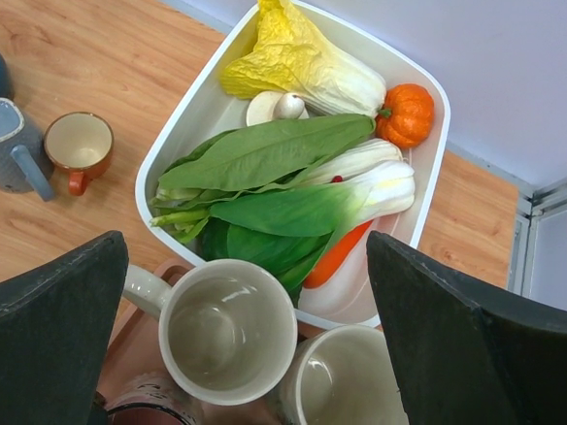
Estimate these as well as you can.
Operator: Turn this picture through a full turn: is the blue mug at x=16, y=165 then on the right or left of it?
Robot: left
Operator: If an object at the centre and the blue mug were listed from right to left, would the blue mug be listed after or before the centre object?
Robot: after
